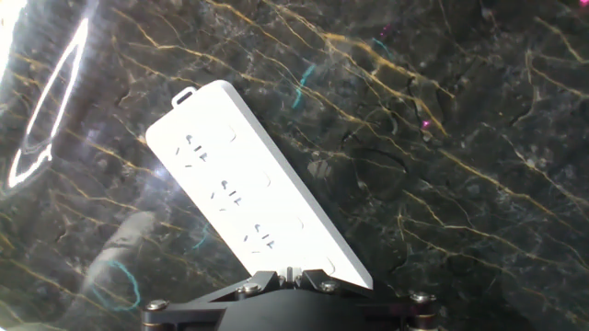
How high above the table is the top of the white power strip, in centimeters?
3.1

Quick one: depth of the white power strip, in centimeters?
29.8

